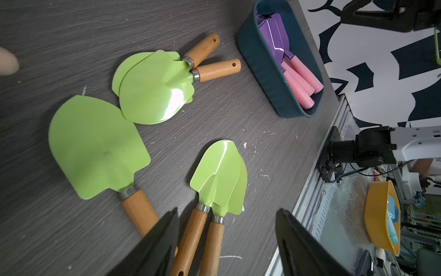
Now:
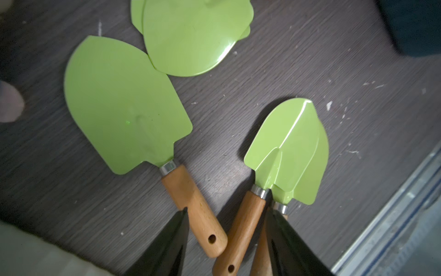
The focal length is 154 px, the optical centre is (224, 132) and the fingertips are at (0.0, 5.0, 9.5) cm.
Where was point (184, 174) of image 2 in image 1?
[142, 196]
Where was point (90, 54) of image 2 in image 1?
[75, 107]
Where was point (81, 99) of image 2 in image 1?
[60, 138]
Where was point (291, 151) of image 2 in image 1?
[223, 176]
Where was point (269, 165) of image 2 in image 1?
[209, 187]
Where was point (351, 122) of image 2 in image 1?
[260, 155]
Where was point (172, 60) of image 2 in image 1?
[139, 113]
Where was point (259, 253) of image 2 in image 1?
[204, 261]
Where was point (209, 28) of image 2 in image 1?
[166, 96]
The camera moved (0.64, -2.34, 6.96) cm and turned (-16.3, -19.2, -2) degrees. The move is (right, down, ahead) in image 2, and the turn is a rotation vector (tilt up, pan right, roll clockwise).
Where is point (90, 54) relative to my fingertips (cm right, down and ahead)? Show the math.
Same point in image 1: (75, 107)
Lens distortion: small
Without the rotation = (75, 107) rotated by (16.3, 19.2, 2) degrees = (147, 66)
Disparity in x = 147 - 90 = 57 px
Pixels from centre = 147 - 224 = -77 px
Depth = (focal length × move right - pixels from centre × move ahead) / disparity = (154 × 0.64 - (-77) × 6.96) / 57 = (98.56 - (-535.92)) / 57 = 634.48 / 57 = 11.1 cm
Right of the camera ≈ -9.7 cm
Down from the camera ≈ -5.3 cm
From the fingertips = (right, down, depth) - fingertips = (-9.7, -5.3, 11.1) - (0.0, 5.0, 9.5) = (-9.7, -10.3, 1.6) cm
Between the fingers? no
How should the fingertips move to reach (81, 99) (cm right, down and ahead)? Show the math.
Same point in image 1: (60, 138)
Lens distortion: small
Without the rotation = (60, 138) rotated by (16.3, 19.2, 2) degrees = (141, 93)
Disparity in x = 141 - 81 = 60 px
Pixels from centre = 141 - 224 = -83 px
Depth = (focal length × move right - pixels from centre × move ahead) / disparity = (154 × 0.64 - (-83) × 6.96) / 60 = (98.56 - (-577.68)) / 60 = 676.24 / 60 = 11.3 cm
Right of the camera = (x - centre x) × depth / focal length = (81 - 224) × 11.3 / 154 = -10.5 cm
Down from the camera = (y - centre y) × depth / focal length = (99 - 132) × 11.3 / 154 = -2.4 cm
From the fingertips = (right, down, depth) - fingertips = (-10.5, -2.4, 11.3) - (0.0, 5.0, 9.5) = (-10.5, -7.4, 1.8) cm
Between the fingers? no
